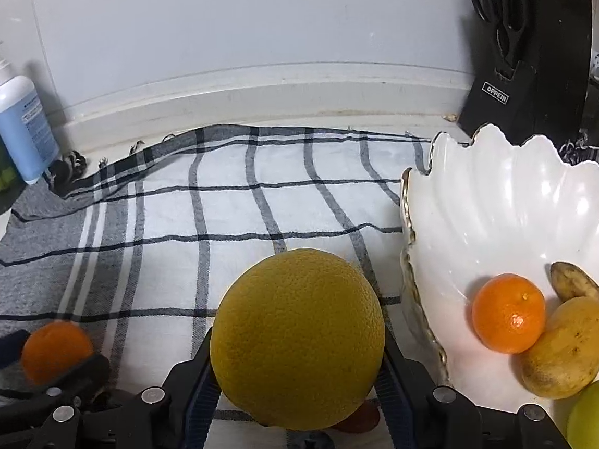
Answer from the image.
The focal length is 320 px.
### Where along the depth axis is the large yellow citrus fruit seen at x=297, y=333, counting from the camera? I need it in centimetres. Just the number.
8.1

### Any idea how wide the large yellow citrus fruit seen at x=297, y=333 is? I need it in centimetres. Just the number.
5.0

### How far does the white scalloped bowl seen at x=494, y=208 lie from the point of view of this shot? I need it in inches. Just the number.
8.7

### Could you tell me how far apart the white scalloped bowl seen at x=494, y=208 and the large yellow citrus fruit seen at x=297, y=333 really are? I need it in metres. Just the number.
0.216

